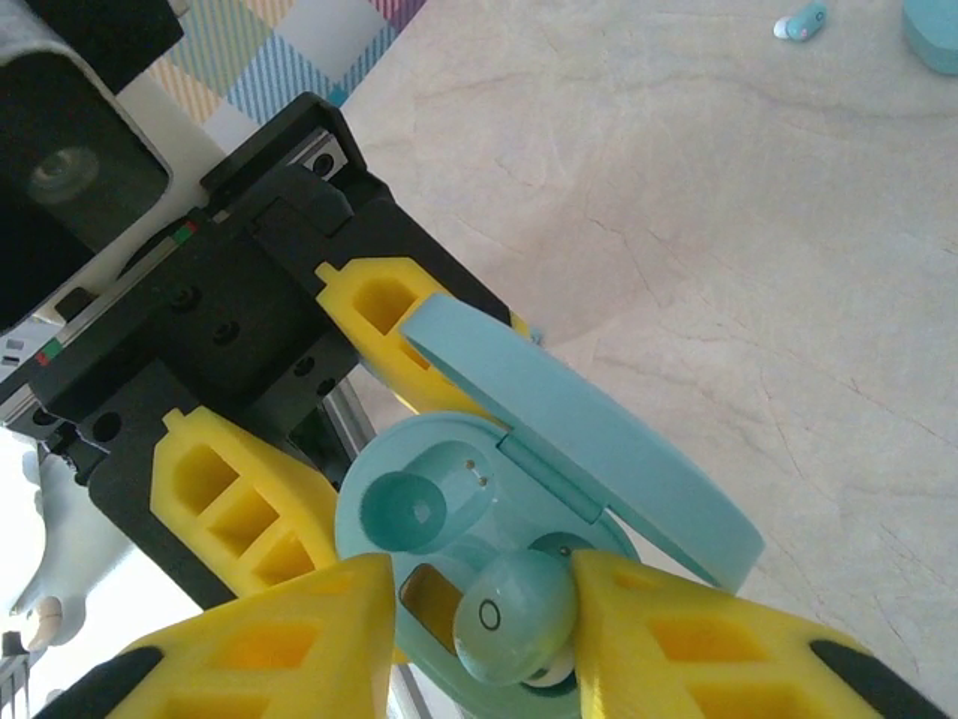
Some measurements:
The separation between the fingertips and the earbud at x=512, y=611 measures 13mm.
